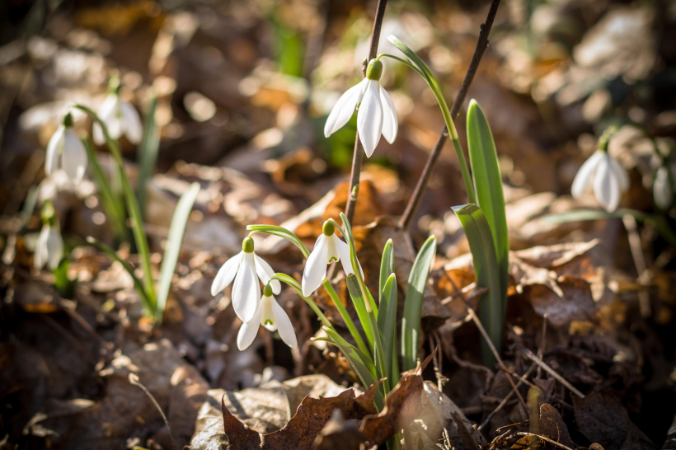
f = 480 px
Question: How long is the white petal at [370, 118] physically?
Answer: ~2.1 cm

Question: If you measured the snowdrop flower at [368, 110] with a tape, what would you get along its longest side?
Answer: ~2.7 cm

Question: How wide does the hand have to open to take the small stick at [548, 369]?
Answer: ~0.2 cm

